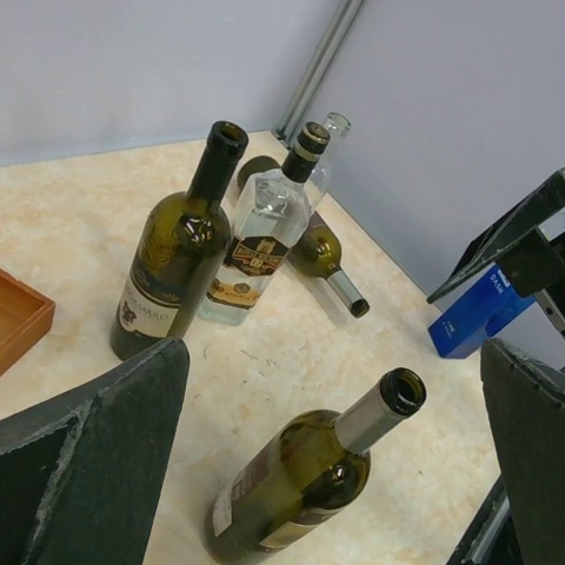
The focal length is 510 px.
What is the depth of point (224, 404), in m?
0.572
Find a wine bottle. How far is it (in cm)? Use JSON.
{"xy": [304, 477], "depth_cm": 35.1}
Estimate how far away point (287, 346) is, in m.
0.669
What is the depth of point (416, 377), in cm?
31.4
